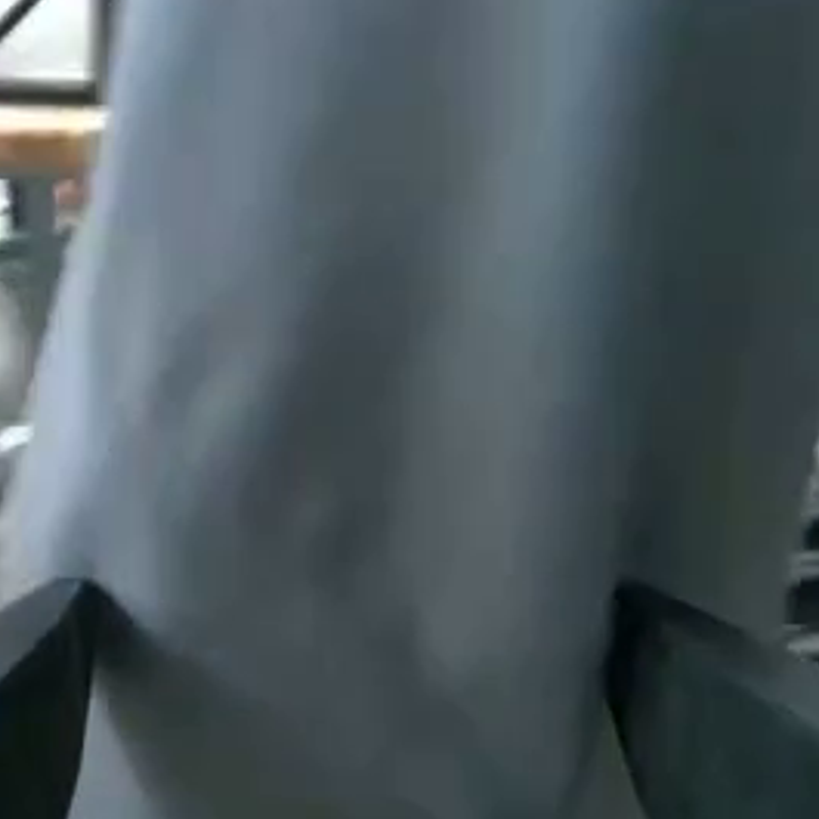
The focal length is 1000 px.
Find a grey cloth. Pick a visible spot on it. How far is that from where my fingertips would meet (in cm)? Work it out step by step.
Where the fingertips would meet: pixel (356, 647), depth ≈ 11.0 cm
Grey cloth: pixel (499, 156), depth ≈ 9.6 cm
Forward = object depth − fingertip depth = 9.6 − 11.0 = -1.4 cm
Right of the fingertips ≈ 1.2 cm
Down from the fingertips ≈ -4.9 cm
Distance = √(forward² + right² + down²) = √((-1.4)² + 1.2² + (-4.9)²) = 5.2 cm
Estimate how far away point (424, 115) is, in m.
0.097
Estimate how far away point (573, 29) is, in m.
0.091
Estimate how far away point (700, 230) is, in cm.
9.6
